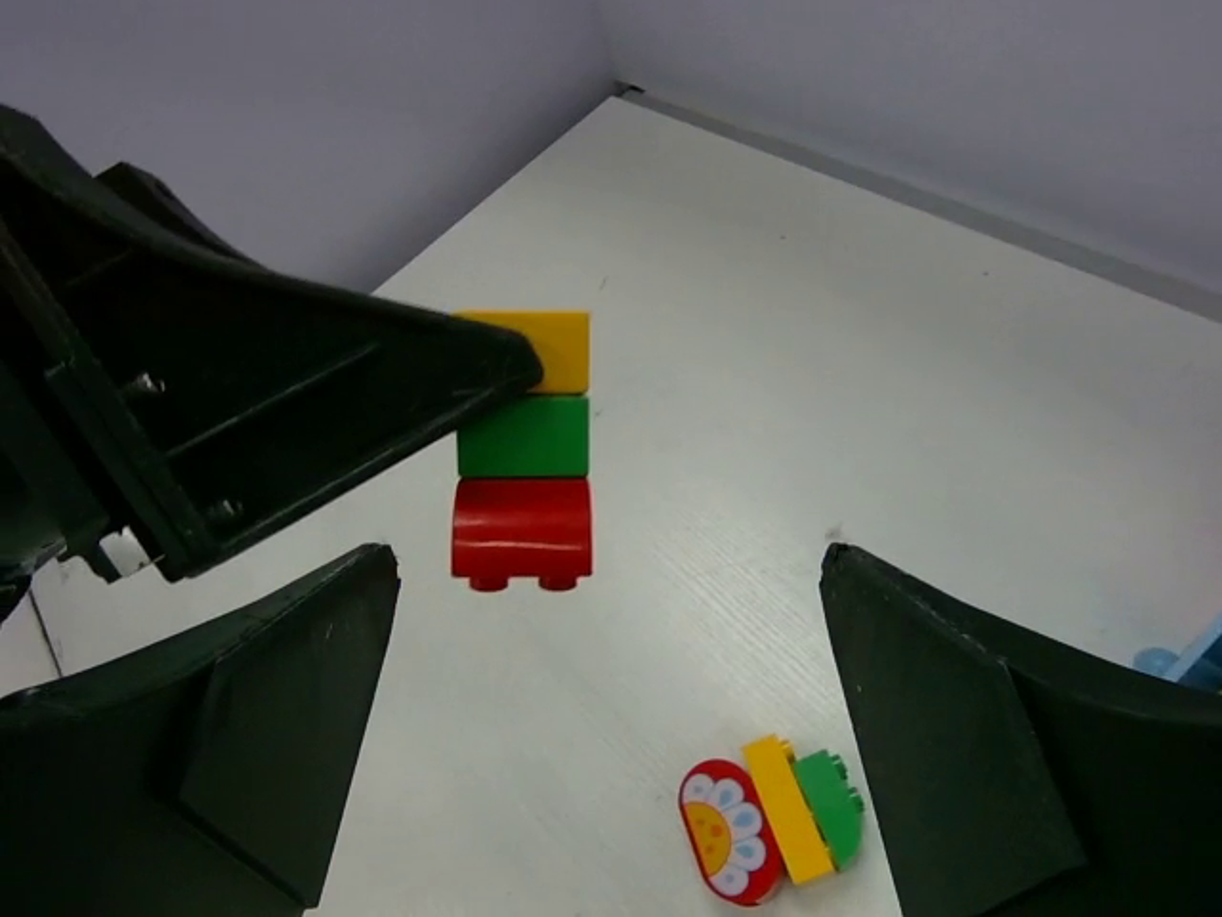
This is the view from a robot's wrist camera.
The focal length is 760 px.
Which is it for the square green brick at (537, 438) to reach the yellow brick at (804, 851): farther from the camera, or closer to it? farther
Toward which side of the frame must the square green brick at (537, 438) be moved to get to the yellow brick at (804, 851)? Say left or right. right
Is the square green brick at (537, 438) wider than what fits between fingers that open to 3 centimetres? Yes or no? No.
